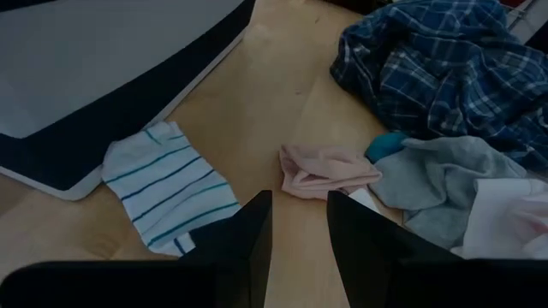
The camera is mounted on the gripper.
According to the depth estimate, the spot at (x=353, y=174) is twenty-five centimetres from the camera.
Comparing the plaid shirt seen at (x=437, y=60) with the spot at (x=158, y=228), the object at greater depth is the plaid shirt seen at (x=437, y=60).
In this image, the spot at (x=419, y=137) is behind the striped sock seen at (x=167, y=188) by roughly nine centimetres.
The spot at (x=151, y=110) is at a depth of twenty-four centimetres.
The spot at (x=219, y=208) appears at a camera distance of twenty-three centimetres.
